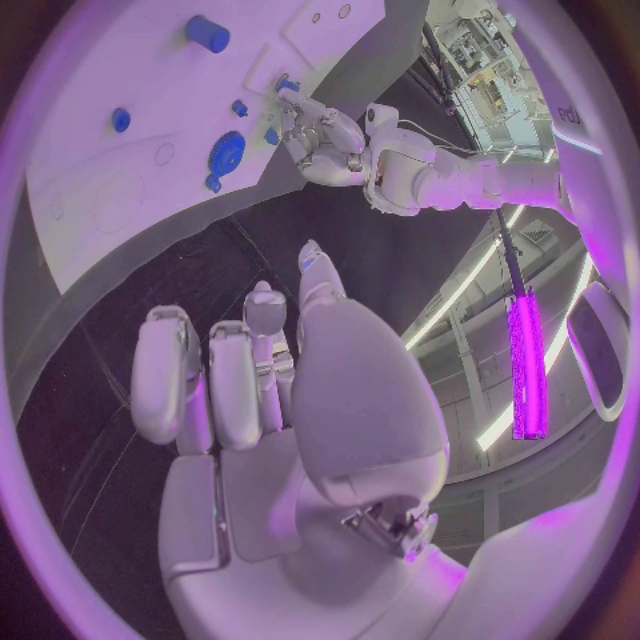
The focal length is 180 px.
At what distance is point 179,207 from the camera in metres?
0.201

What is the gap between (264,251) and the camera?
0.829m

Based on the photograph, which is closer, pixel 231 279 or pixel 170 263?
pixel 170 263

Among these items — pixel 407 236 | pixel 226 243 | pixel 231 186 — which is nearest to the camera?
pixel 231 186

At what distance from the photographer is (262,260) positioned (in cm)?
81.4

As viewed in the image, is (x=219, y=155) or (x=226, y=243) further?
(x=226, y=243)

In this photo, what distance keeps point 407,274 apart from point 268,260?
0.907 m

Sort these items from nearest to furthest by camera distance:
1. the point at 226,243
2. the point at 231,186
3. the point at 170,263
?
1. the point at 231,186
2. the point at 170,263
3. the point at 226,243

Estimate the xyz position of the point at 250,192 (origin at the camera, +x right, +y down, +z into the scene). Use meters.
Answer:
(-0.156, -0.247, 0.379)

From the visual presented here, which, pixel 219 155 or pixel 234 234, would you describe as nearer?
pixel 219 155

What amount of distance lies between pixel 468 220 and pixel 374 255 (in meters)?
0.897

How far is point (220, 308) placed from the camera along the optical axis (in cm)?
74.0

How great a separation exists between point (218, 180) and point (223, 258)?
0.568m

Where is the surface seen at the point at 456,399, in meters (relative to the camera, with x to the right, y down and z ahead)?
(2.249, 1.005, 2.215)

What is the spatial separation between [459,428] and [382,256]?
8.670 feet

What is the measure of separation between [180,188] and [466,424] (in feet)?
11.089

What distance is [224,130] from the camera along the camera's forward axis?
0.546 ft

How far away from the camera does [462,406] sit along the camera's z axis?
7.012 ft

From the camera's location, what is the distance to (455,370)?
2.223m

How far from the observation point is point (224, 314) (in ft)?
2.456

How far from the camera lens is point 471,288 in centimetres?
235.9

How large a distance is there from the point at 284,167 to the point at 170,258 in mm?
517

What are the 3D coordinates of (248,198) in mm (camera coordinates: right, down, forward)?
(-166, -247, 397)
